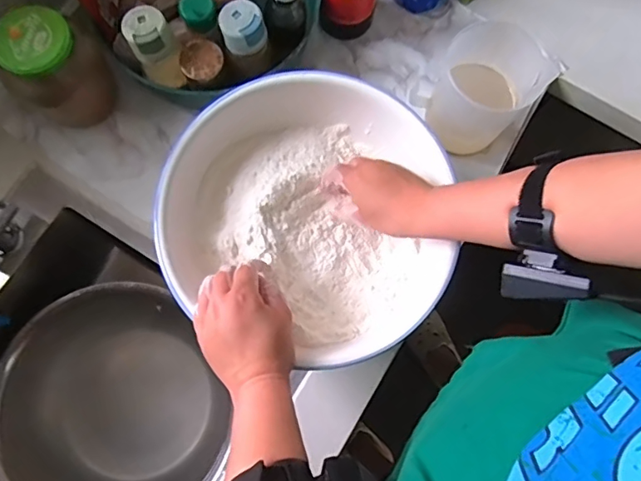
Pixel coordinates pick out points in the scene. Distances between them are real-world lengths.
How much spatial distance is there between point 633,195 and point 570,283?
8.7cm

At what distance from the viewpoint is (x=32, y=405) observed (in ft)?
2.187

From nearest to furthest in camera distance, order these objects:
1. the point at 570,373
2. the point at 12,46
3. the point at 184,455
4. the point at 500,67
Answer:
the point at 570,373 < the point at 12,46 < the point at 500,67 < the point at 184,455

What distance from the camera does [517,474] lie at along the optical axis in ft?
0.779

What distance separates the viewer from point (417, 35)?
0.713 m

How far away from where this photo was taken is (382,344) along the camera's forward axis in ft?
1.696

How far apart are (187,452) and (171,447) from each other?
25 mm

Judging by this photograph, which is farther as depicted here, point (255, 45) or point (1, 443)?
point (1, 443)

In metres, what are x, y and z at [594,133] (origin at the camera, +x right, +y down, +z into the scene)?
(0.412, -0.161, 0.754)

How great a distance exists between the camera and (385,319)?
0.559 meters

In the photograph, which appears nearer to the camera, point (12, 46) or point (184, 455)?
point (12, 46)

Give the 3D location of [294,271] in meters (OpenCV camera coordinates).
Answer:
(-0.030, 0.037, 0.590)

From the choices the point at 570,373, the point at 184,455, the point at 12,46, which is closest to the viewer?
the point at 570,373

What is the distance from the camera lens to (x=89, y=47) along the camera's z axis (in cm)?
61.0

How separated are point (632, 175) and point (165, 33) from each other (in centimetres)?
48.1

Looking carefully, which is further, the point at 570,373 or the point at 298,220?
the point at 298,220

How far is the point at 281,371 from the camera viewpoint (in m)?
0.473

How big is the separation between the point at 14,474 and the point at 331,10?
71.9 cm

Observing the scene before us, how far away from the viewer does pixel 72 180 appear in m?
0.651

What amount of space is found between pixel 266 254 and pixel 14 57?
34.2 cm

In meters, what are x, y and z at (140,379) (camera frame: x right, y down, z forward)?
(-0.272, 0.210, 0.758)

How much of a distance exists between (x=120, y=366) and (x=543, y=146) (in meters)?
0.744

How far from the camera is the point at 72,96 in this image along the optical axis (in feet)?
2.065
